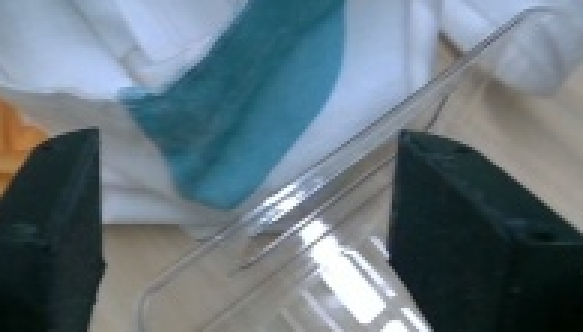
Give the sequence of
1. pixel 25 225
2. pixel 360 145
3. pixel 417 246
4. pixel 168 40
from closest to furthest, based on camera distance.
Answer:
1. pixel 25 225
2. pixel 417 246
3. pixel 360 145
4. pixel 168 40

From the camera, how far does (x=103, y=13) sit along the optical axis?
27.1cm

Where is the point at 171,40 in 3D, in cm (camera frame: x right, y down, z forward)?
(-5.2, -5.4, 27.4)

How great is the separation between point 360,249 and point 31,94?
5.08 inches

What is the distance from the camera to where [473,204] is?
8.4cm

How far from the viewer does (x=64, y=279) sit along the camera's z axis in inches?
2.88

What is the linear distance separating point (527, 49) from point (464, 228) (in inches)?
5.81

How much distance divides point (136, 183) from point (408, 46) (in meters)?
0.10

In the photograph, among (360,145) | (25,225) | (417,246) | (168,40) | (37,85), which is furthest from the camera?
(168,40)

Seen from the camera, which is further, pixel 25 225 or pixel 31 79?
pixel 31 79

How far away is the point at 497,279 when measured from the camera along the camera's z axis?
7.9cm

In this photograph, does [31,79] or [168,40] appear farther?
[168,40]

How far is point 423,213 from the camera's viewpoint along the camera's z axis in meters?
0.10

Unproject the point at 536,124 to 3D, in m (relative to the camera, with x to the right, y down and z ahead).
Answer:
(0.098, -0.018, 0.283)

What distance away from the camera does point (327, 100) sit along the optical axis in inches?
8.30

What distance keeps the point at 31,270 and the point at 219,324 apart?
16.0 cm

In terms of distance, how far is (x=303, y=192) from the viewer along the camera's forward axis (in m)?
0.20

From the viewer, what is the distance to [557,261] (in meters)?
0.08

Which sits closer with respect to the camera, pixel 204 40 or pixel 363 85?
pixel 363 85

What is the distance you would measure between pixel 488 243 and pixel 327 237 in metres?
0.16

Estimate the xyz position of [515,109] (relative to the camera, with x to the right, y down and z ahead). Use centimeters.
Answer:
(9.1, -2.4, 28.6)

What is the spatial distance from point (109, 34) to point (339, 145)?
117mm

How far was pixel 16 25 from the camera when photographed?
24.2 centimetres
